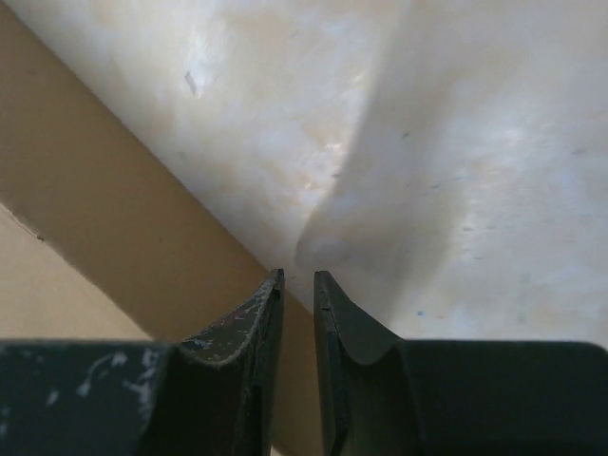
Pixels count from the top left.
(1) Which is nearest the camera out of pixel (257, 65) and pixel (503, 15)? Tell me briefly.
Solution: Weighing pixel (257, 65) against pixel (503, 15) for camera distance, the nearer is pixel (503, 15).
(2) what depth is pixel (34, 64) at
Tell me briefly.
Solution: From the lens, pixel (34, 64) is about 5.7 inches away.
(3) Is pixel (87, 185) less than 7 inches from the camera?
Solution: yes
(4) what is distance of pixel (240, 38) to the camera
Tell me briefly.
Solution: Relative to the camera, pixel (240, 38) sits at a depth of 5.1 inches.
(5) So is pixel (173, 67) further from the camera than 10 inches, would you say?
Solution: no
